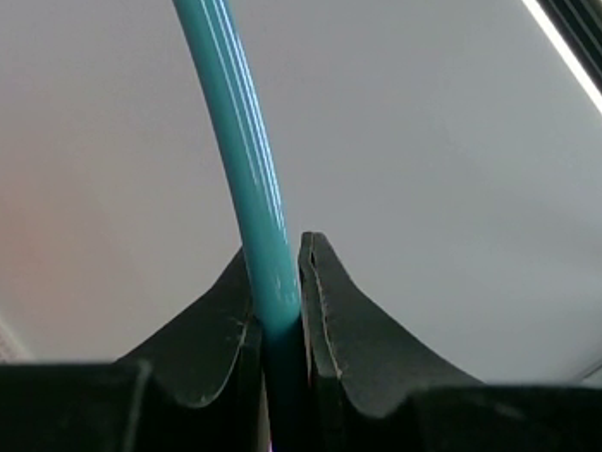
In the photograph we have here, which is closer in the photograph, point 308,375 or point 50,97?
point 308,375

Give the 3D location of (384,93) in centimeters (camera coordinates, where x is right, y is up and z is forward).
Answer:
(11.2, 17.9, 89.6)

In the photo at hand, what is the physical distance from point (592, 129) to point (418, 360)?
3.018 feet

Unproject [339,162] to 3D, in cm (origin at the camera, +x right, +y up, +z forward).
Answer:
(5.2, 8.7, 90.8)

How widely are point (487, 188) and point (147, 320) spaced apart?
499mm

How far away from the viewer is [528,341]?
94.6cm

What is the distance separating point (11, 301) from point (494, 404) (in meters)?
0.990

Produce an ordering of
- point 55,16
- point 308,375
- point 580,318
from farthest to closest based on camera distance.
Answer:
point 580,318, point 55,16, point 308,375

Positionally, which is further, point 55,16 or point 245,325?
point 55,16

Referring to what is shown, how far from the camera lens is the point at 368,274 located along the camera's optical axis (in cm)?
93.0

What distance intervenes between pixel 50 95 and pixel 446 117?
1.763 feet

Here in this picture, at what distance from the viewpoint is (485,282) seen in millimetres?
933

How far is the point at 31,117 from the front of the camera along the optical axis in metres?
0.895

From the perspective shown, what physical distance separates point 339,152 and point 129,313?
14.31 inches

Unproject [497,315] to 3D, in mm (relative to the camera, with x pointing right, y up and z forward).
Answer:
(268, -120, 940)

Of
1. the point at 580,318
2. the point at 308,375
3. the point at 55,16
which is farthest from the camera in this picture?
the point at 580,318

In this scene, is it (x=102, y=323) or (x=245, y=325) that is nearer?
(x=245, y=325)

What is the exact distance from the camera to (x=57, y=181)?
90.8 centimetres

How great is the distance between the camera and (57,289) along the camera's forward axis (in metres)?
0.928

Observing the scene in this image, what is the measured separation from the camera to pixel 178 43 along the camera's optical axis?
0.884m

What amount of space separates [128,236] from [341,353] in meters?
0.871

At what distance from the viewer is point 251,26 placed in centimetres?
88.1

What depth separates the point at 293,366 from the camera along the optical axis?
78mm
